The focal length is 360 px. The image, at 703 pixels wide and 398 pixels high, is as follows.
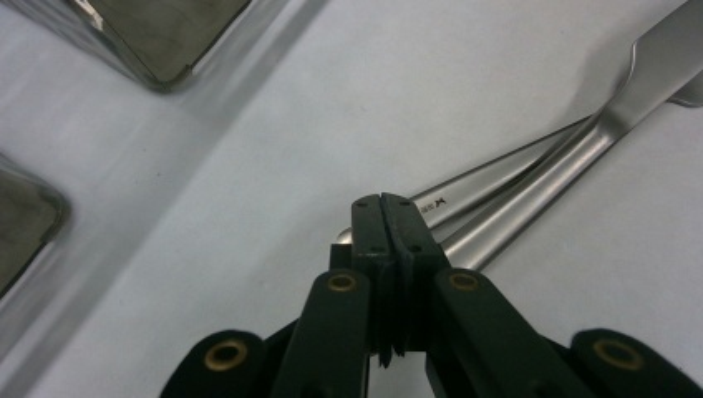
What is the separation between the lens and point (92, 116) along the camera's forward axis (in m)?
0.13

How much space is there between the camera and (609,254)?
0.12 m

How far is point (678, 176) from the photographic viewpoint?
0.12m

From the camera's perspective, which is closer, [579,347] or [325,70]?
[579,347]

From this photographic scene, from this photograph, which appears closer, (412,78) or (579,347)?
(579,347)

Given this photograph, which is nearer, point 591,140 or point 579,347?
point 579,347

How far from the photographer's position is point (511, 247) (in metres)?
0.12

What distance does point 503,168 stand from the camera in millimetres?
121

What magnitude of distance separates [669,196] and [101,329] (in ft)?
0.62

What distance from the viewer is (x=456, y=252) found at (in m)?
0.11

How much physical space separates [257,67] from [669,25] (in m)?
0.14

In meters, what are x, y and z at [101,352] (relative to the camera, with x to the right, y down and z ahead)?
(-0.075, 0.046, 0.107)

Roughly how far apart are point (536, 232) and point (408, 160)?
48mm

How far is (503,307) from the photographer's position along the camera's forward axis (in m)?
0.06

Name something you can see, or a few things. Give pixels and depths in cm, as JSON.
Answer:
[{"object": "knife", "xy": [579, 145], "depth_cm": 11.6}]

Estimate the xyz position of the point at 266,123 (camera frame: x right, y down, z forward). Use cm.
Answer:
(-3.0, -2.7, 12.7)

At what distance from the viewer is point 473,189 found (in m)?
0.12

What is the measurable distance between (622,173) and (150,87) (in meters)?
0.17
